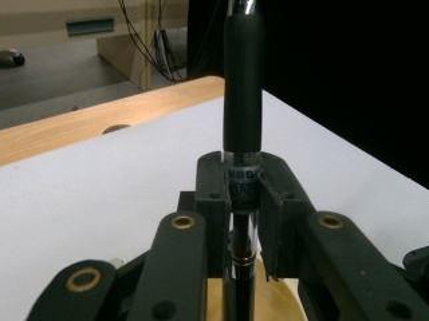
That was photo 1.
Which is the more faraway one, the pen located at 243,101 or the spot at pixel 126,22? The spot at pixel 126,22
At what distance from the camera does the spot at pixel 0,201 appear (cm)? 26.3 cm
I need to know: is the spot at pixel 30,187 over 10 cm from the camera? Yes
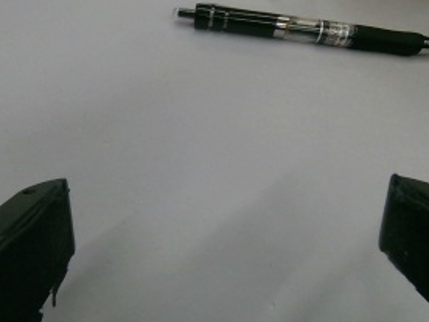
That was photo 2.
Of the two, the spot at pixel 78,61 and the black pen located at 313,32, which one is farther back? The black pen located at 313,32
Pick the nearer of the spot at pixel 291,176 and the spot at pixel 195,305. The spot at pixel 195,305
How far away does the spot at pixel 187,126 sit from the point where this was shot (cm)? 14.9 cm
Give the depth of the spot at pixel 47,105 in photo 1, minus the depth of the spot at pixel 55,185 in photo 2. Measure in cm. 134.1 cm
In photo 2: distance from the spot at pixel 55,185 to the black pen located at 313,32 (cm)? 16.1 cm
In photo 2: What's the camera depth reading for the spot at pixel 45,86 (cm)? 15.0 cm
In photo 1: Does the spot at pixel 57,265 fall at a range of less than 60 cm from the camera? Yes
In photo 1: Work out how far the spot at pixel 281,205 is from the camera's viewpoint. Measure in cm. 7.5 cm
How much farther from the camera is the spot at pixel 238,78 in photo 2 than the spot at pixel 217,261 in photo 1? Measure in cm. 9.1 cm
